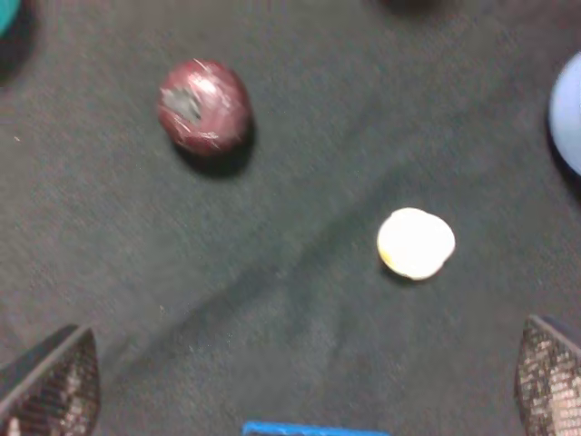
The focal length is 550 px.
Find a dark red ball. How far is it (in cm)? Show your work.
Position in the image: (204, 105)
Endpoints: (163, 83), (246, 131)
Span in pixels = √((246 − 163)² + (131 − 83)²) = 96 px
Physical span ≈ 5.8 cm
Depth = focal length × physical span / span in pixels = 550 × 5.8 / 96 = 33.2 cm
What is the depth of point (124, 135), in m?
0.38
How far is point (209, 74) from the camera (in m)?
0.34
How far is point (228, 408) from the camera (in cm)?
39.3
